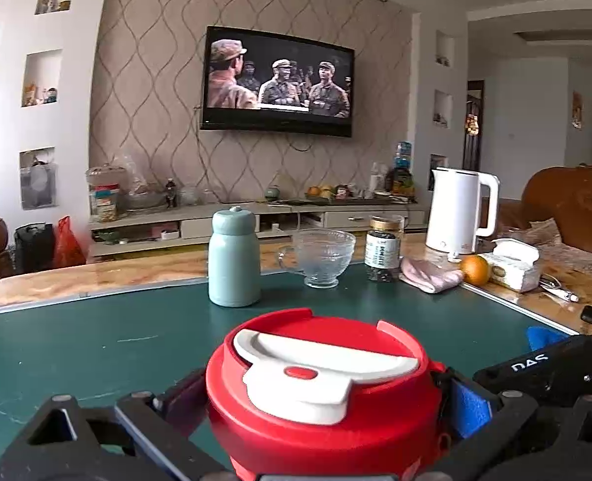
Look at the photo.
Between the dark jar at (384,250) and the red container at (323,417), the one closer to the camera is the red container.
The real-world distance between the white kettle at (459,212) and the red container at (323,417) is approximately 41 inches.
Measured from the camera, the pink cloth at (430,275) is 28 inches away.
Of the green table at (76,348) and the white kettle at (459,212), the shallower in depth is the green table.
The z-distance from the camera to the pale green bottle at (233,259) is 22 inches.
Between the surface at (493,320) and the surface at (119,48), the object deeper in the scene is the surface at (119,48).
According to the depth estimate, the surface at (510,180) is 162 inches from the camera.
